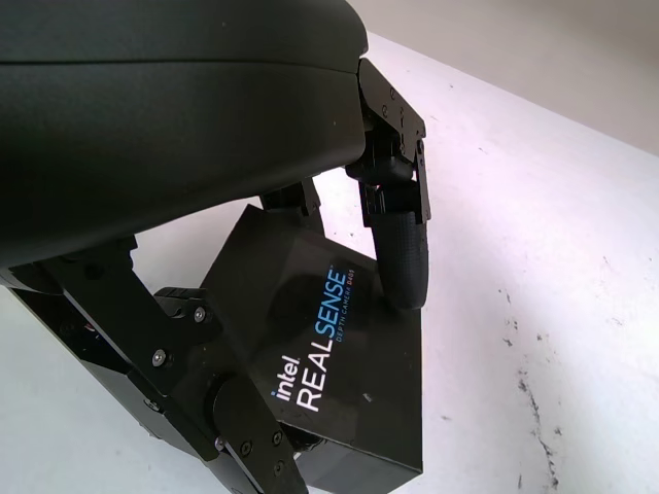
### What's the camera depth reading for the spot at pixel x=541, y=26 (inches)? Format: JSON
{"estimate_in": 16.7}

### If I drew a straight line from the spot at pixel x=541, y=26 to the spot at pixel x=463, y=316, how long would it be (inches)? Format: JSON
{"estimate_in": 14.2}

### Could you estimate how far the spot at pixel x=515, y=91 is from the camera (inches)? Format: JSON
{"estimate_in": 18.8}

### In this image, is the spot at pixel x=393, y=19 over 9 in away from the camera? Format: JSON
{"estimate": true}

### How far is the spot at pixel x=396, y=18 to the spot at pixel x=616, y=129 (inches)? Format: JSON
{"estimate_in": 11.9}

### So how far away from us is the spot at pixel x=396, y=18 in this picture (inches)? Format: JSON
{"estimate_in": 17.1}

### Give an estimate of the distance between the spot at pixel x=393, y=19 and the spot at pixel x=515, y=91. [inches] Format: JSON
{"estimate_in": 6.6}

